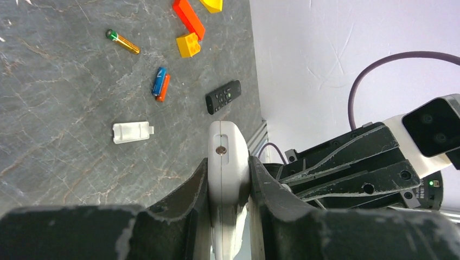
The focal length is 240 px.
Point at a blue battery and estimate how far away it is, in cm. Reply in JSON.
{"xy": [161, 70], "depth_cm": 33.3}
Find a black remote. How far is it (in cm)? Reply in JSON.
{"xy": [222, 96], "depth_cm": 49.9}
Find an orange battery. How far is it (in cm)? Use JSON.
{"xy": [160, 98], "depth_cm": 33.5}
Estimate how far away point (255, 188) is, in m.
0.093
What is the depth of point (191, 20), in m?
0.390
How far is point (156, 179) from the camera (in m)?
0.342
